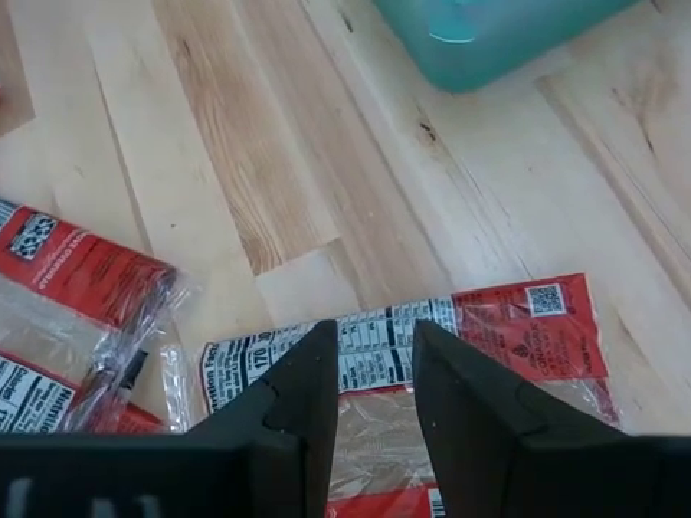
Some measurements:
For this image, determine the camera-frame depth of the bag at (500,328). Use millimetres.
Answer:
The camera is 174 millimetres from the bag at (500,328).
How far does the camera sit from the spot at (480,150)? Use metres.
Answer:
Estimated at 0.213 metres.
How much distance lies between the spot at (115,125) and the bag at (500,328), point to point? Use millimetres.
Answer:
Best guess: 225 millimetres.
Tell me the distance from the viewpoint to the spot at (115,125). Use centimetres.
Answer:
25.7 centimetres.
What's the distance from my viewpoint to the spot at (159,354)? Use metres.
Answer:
That's 0.213 metres.
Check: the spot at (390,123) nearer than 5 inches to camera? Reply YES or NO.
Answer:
NO.
